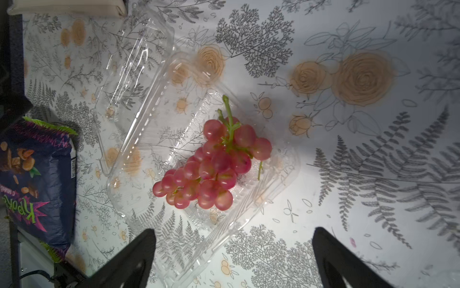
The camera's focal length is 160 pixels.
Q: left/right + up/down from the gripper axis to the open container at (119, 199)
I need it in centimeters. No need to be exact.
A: left by 18 centimeters / down by 10 centimeters
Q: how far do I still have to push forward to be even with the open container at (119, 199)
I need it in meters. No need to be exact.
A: 0.13 meters
